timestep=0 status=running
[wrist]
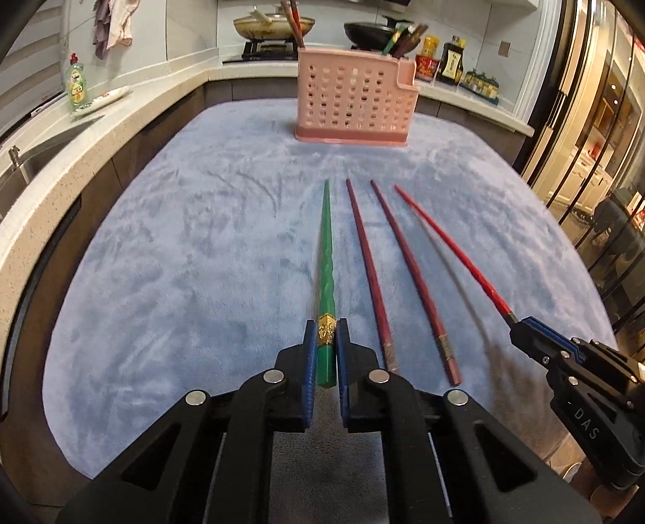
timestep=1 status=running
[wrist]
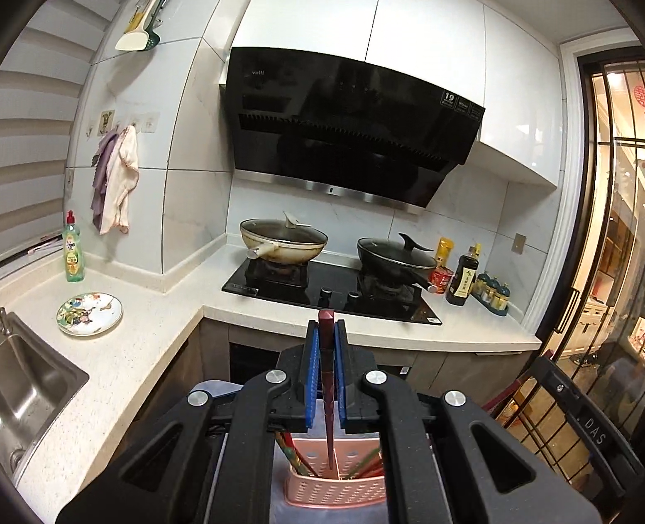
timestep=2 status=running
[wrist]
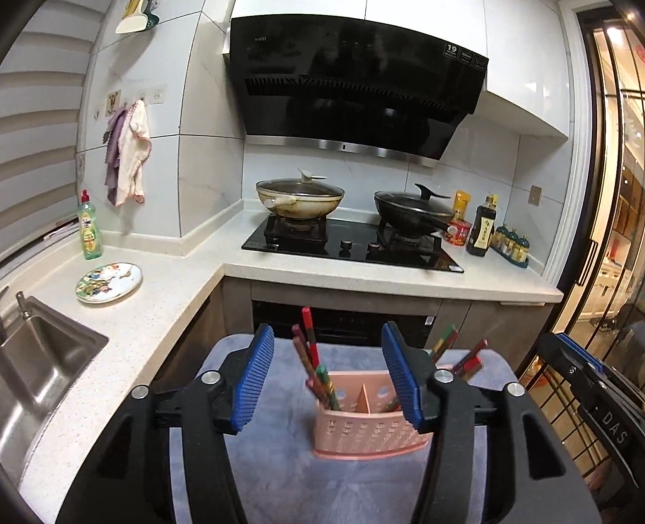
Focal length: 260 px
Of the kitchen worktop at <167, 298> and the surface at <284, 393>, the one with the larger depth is the kitchen worktop at <167, 298>.
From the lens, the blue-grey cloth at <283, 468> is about 276 millimeters away.
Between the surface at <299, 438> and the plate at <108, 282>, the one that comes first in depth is the surface at <299, 438>.
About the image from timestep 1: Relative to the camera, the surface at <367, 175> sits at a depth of 1031 millimeters.
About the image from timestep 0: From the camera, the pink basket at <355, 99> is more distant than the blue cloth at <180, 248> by 102 millimeters.
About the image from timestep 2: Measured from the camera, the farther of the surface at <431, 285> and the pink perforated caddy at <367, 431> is the surface at <431, 285>.
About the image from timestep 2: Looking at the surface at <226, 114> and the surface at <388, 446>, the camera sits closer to the surface at <388, 446>.
